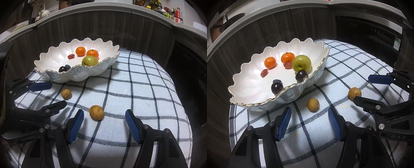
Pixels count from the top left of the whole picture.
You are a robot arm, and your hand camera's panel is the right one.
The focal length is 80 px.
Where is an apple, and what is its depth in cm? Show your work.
Location: (301, 63)
Edge pixels: (291, 64), (311, 62)
Size in the image = √((311 - 291)² + (64 - 62)²) = 20 px
Real size ≈ 4.6 cm
Depth = focal length · real size / size in the image = 80 · 4.6 / 20 = 18.4 cm
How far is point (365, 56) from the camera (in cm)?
22.6
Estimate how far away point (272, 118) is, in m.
0.138
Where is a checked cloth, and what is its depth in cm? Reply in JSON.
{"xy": [349, 62], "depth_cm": 22.2}
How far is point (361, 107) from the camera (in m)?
0.100
